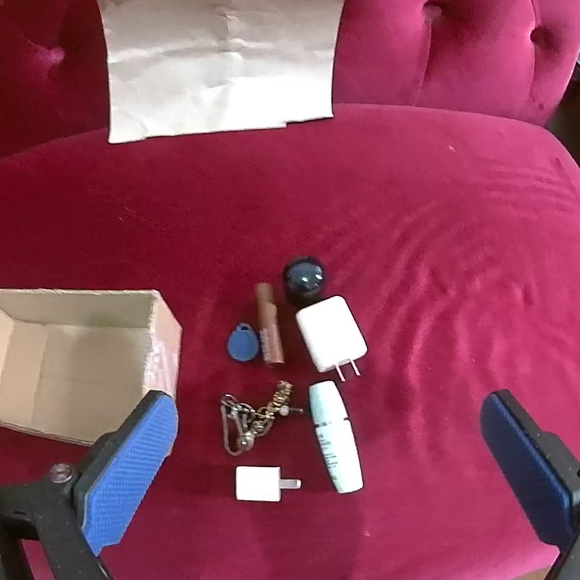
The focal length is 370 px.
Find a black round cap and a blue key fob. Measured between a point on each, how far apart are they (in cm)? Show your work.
Black round cap: pixel (303, 278), depth ≈ 30.7 cm
Blue key fob: pixel (240, 345), depth ≈ 31.2 cm
Difference across the image ≈ 8.0 cm
Depth difference = 31.2 − 30.7 = 0.5 cm
Straight-line distance = √(difference across the image² + depth difference²) = √(8.0² + 0.5²) = 8.0 cm
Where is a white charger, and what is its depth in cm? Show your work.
Position in the image: (331, 340)
Opposite edges: (318, 302), (344, 364)
Size in pixels = √((344 − 318)² + (364 − 302)²) = 67 px
Physical size ≈ 5.6 cm
Distance = focal length × physical size ÷ size in pixels = 370 × 5.6 ÷ 67 = 30.9 cm
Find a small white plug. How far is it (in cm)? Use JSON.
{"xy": [257, 483], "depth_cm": 24.0}
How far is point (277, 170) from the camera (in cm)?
40.8
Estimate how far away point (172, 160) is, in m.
0.41
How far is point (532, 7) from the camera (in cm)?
37.4
